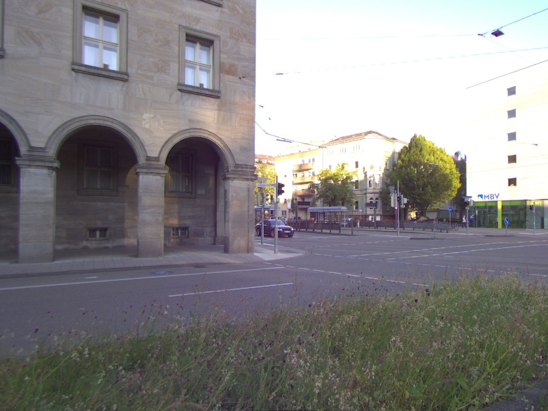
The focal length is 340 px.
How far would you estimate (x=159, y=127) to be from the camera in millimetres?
13563

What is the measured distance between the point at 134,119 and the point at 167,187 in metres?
4.68

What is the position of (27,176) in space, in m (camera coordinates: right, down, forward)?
(-8.15, -0.93, 11.62)

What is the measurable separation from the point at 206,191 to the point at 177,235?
259 centimetres

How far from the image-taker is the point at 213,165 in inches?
712

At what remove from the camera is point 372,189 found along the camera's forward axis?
6192cm

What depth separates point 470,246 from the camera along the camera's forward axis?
56.1 ft

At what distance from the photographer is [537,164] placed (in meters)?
45.9

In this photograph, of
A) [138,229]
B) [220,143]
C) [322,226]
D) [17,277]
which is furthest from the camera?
[322,226]

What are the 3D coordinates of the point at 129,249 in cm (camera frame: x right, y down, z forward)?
(-608, 177, 1456)

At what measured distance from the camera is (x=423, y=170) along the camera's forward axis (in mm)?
53088

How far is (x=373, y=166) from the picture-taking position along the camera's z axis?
63.6 metres

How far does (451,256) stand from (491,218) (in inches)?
1791

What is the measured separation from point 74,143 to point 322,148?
2363 inches

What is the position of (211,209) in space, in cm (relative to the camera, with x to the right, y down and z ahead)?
(-326, 21, 1802)

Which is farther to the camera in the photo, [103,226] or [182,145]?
[182,145]

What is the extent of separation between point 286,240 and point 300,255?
8317mm

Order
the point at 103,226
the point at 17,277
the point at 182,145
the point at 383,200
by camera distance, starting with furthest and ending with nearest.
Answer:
the point at 383,200 > the point at 182,145 > the point at 103,226 > the point at 17,277

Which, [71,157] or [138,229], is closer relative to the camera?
[138,229]

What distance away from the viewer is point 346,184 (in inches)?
2443

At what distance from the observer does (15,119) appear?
11.5m

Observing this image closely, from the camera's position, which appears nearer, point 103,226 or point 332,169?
point 103,226

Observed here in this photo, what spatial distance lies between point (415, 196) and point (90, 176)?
49521mm
